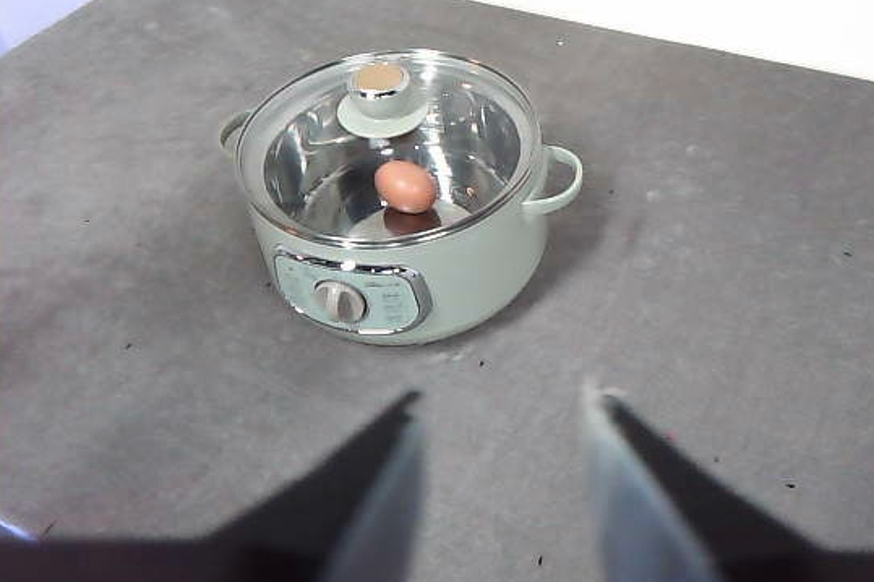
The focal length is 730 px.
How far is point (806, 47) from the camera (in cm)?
84.1
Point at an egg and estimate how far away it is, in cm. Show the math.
Position in the image: (404, 185)
Edge pixels: (377, 187), (435, 187)
Size in the image = 435 - 377 = 58 px
Actual size ~ 4.9 cm
Distance = focal length * actual size / size in the image = 730 * 4.9 / 58 = 61.7 cm
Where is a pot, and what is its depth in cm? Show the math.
Position in the image: (386, 276)
Edge pixels: (261, 246), (541, 144)
Size in the image = sqrt((541 - 261)**2 + (246 - 144)**2) = 298 px
Actual size ~ 22.6 cm
Distance = focal length * actual size / size in the image = 730 * 22.6 / 298 = 55.4 cm
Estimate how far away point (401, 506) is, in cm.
10.6
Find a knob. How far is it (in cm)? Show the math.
Position in the image: (344, 303)
Edge pixels: (318, 301), (364, 301)
Size in the image = 364 - 318 = 46 px
Actual size ~ 3.3 cm
Distance = focal length * actual size / size in the image = 730 * 3.3 / 46 = 52.4 cm
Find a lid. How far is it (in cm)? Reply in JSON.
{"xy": [441, 112], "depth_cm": 63.5}
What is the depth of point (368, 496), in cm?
8.9
